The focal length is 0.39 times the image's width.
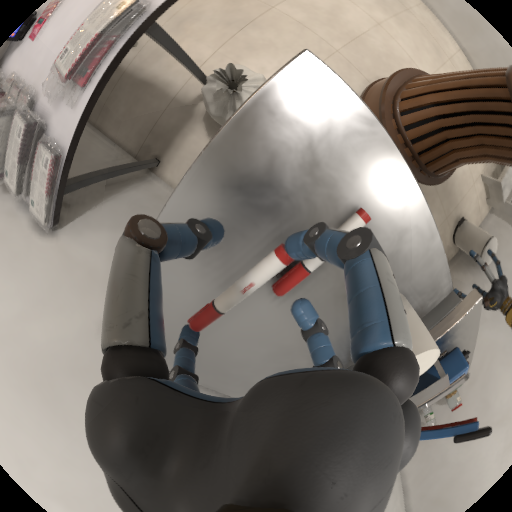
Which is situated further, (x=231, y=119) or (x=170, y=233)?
(x=231, y=119)

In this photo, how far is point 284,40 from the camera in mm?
578

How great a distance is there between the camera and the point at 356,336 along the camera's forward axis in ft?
0.18

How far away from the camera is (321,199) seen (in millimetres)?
187

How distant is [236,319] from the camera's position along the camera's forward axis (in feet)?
0.90

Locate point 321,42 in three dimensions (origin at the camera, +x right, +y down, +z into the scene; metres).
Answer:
(0.343, -1.117, 0.563)

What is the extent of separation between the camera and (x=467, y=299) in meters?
0.22

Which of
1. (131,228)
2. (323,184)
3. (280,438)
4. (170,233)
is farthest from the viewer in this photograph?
(323,184)

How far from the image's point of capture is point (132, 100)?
2.409 feet

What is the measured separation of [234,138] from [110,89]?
135.7cm

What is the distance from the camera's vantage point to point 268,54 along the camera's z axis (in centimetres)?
63.3

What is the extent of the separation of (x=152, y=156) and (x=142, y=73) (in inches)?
21.54

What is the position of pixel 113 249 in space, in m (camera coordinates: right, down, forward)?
(-0.428, -0.020, 0.492)

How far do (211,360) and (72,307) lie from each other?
1.110 feet

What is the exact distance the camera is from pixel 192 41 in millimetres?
574

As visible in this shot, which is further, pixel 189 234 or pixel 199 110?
pixel 199 110

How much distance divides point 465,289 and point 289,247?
1.81 meters

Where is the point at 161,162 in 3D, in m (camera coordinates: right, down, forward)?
(-0.525, -0.520, 0.937)

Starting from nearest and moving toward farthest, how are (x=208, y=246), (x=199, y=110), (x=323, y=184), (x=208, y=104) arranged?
(x=208, y=246) → (x=323, y=184) → (x=208, y=104) → (x=199, y=110)

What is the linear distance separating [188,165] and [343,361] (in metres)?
1.07

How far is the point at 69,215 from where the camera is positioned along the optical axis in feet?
1.36

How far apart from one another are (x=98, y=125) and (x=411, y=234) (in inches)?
61.09

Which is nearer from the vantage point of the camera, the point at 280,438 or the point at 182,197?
the point at 280,438
